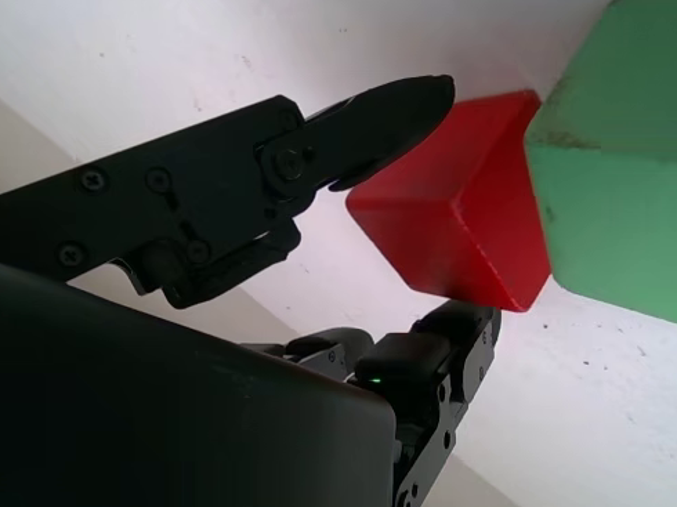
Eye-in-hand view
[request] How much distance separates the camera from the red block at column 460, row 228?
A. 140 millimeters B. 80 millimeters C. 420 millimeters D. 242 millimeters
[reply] A
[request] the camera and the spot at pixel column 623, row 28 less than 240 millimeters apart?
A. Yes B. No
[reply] A
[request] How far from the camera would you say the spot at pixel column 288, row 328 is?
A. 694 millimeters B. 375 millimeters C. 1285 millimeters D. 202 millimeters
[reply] A
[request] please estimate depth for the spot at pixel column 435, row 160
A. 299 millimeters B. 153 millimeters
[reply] B
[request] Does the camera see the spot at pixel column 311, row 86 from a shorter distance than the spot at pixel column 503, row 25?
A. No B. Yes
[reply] A
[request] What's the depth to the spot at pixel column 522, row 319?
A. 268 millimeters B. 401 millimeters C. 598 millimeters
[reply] A
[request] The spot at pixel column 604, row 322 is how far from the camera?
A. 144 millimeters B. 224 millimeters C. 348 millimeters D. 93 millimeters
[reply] B
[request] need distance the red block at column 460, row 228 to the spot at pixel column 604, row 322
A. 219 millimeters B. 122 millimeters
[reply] B
